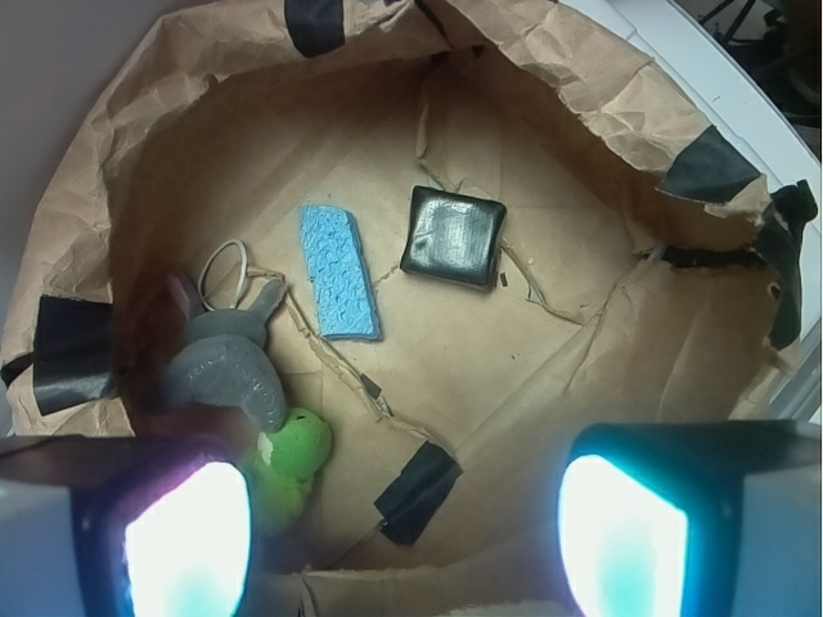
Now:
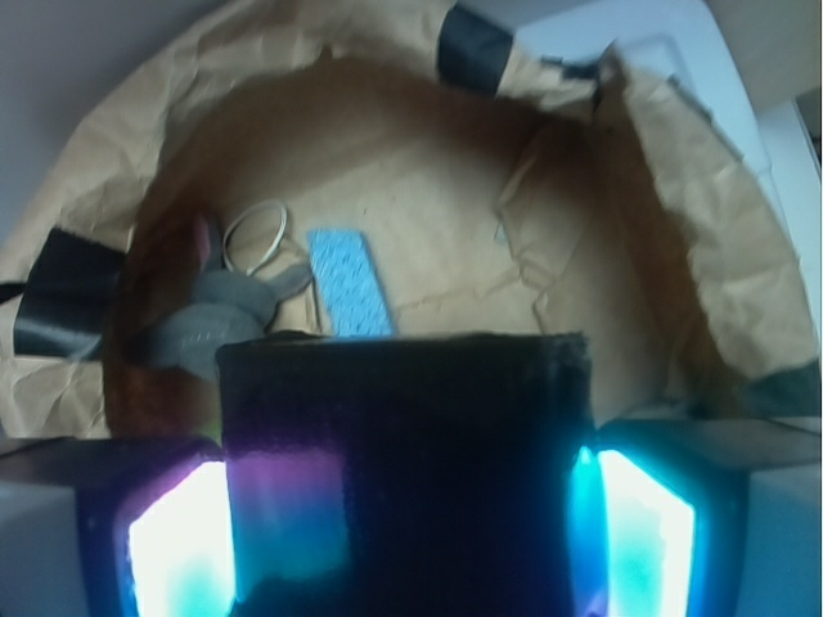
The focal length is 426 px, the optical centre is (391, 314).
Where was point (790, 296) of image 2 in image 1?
[661, 86]
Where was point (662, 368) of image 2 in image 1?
[626, 236]
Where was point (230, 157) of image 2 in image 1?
[176, 213]
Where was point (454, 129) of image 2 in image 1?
[354, 116]
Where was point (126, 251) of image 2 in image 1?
[110, 302]
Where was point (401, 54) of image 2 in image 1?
[266, 49]
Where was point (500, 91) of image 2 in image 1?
[347, 34]
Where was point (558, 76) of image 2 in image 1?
[383, 2]
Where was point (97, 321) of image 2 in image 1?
[103, 361]
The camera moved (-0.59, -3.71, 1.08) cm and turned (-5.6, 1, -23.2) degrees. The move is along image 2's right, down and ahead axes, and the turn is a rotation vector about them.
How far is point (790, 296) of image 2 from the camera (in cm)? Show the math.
Match in image 1: (661, 86)
Lens distortion: too large to triangulate
Estimated depth ~ 10.3 cm
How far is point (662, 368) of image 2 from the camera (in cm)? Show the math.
Match in image 1: (626, 236)
Lens distortion: too large to triangulate
Estimated depth ~ 20.2 cm
